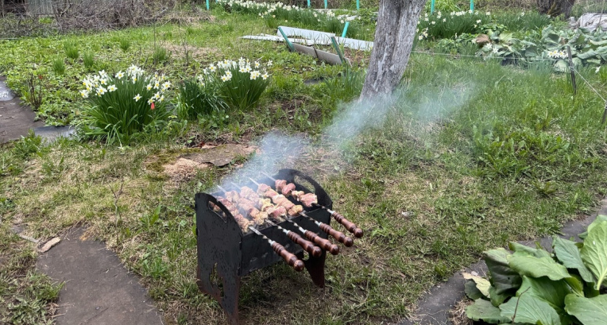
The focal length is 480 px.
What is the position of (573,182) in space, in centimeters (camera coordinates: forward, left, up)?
(390, -218, -16)

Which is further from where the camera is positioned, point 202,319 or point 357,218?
point 357,218

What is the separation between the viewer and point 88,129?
4230 millimetres

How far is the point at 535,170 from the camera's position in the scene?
3959mm

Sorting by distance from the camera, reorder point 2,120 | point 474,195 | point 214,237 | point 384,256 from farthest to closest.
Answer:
point 2,120
point 474,195
point 384,256
point 214,237

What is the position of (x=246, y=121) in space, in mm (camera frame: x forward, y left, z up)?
(4621, 552, 401)

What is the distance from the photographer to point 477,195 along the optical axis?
3614 mm

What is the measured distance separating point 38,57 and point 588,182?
7.21 metres

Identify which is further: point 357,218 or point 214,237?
point 357,218

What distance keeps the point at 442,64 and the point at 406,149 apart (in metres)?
2.15

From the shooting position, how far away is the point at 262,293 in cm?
258

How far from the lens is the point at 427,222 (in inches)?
129

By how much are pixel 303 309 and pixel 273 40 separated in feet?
21.7

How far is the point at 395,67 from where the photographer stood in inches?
181

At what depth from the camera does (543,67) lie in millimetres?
5860

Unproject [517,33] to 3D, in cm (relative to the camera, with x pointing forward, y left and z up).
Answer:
(798, -354, 213)

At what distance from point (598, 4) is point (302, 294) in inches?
470

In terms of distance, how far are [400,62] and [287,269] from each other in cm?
263

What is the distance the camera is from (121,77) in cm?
427

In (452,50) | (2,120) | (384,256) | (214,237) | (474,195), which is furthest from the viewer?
(452,50)

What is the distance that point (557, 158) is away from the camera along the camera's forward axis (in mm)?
4139

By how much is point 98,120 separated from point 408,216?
282cm
